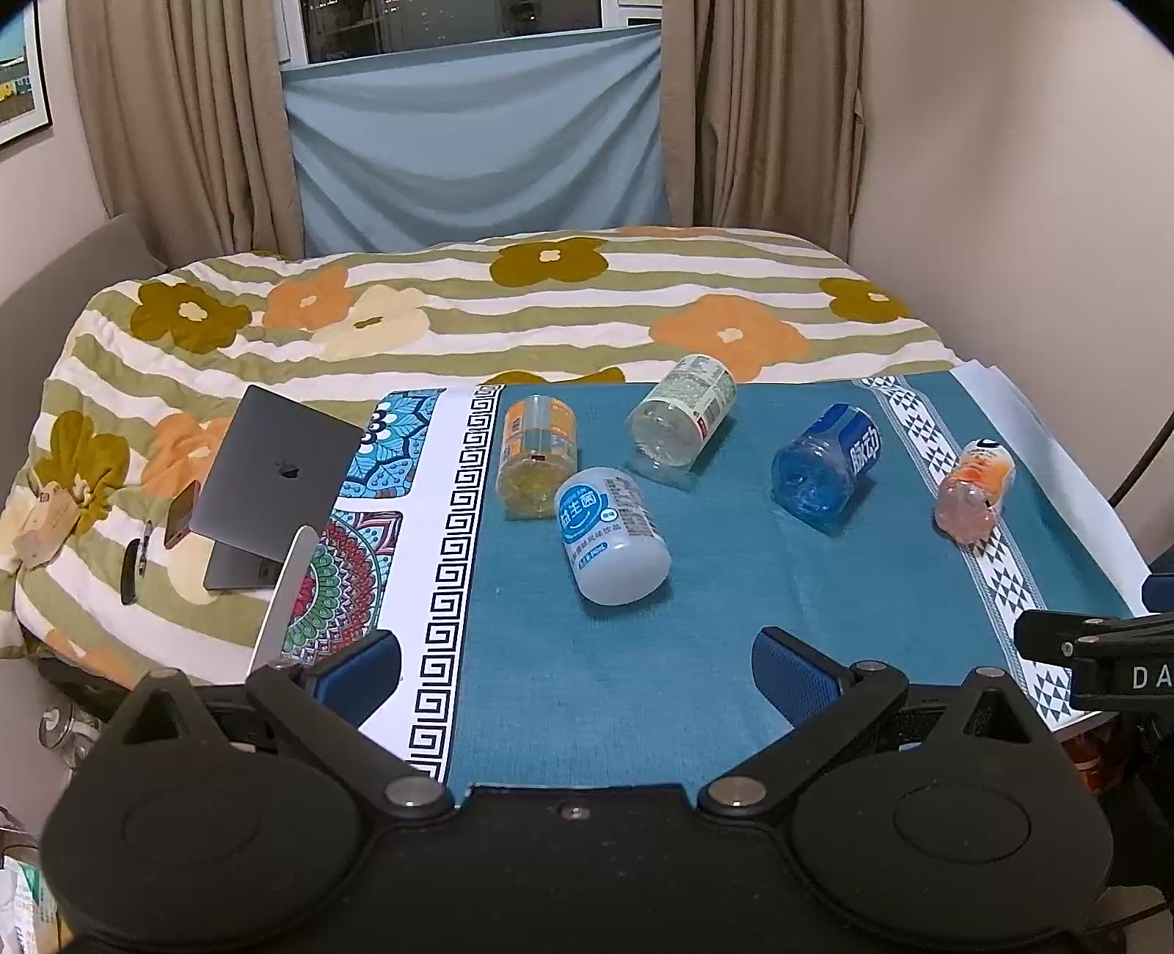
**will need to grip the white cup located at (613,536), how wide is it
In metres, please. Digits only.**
0.057

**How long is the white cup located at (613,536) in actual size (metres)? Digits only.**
0.092

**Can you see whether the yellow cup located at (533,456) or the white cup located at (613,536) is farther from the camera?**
yellow cup

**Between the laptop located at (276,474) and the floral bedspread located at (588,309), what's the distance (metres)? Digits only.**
0.641

